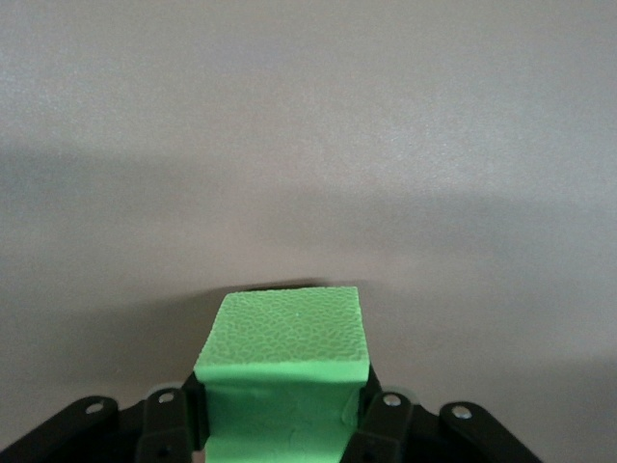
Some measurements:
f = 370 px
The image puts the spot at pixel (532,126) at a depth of 197 mm.
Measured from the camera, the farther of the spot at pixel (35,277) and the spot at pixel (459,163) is the spot at pixel (459,163).
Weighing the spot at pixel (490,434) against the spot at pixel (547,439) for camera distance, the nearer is the spot at pixel (490,434).
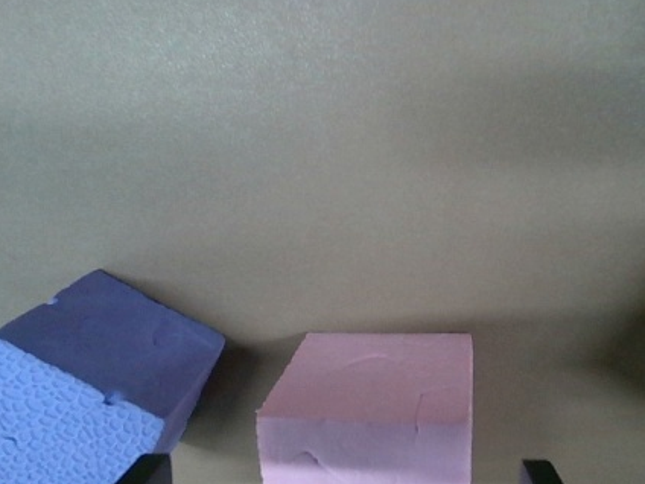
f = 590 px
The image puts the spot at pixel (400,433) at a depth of 165 mm.
